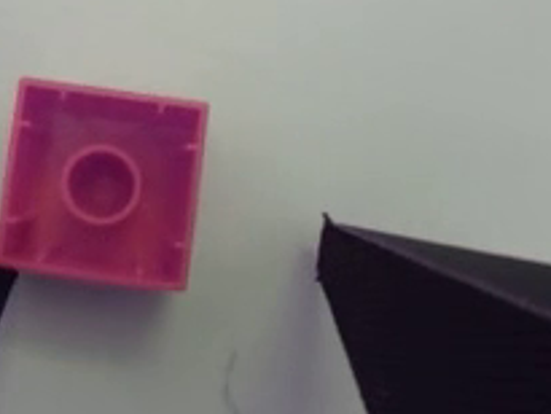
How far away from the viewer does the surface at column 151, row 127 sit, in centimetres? About 10.6 centimetres.
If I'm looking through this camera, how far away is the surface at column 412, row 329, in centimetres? Maybe 8.8 centimetres.
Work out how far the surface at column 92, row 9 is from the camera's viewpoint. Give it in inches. 4.5 inches, roughly.
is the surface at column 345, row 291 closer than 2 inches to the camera no
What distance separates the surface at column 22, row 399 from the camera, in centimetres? Its depth is about 11.5 centimetres.
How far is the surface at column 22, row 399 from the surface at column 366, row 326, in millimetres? Just about 70 millimetres.
